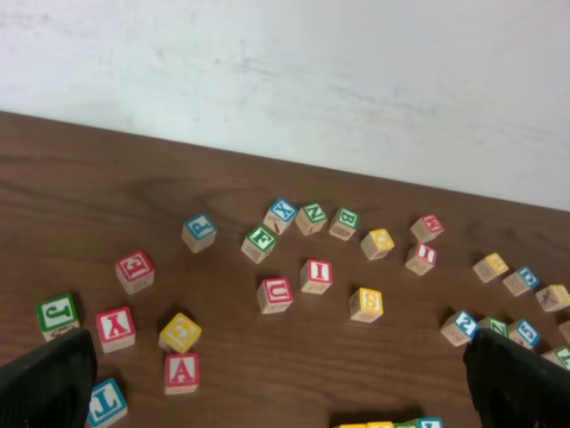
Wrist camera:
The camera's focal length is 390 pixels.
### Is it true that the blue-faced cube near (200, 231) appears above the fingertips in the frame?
Yes.

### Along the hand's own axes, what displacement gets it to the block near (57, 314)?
Using the gripper's own axes, the move from the fingertips to the block near (57, 314) is 205 millimeters left, 168 millimeters down and 208 millimeters forward.

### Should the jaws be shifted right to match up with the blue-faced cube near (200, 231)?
no

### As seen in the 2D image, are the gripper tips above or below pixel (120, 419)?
The gripper tips appear above pixel (120, 419) in the 2D image.

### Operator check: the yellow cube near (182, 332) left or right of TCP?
From what I can see, left.

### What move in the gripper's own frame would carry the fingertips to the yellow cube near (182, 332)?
The TCP reaches the yellow cube near (182, 332) after a tool-frame translation of 95 millimeters left, 201 millimeters down and 221 millimeters forward.

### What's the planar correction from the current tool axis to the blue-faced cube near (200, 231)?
The gripper should go 92 millimeters left and 145 millimeters down.

